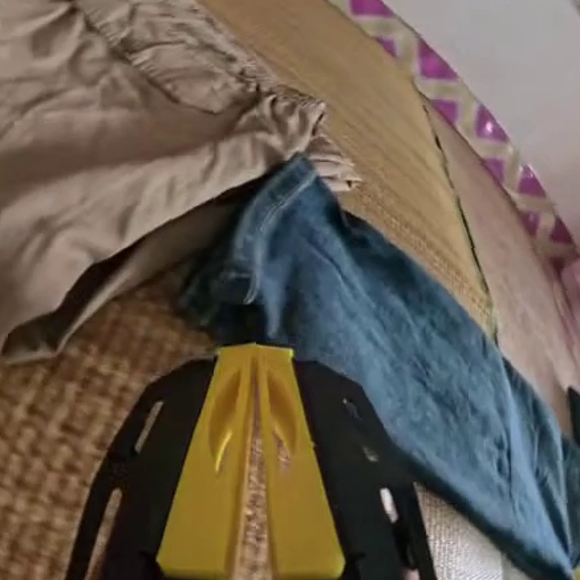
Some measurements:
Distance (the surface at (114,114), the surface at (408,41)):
1809 millimetres
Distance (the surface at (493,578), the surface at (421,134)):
1034 millimetres
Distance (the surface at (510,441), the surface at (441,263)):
278 millimetres
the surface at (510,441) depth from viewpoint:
444 millimetres
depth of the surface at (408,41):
1525 millimetres
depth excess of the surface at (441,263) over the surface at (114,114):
336 millimetres
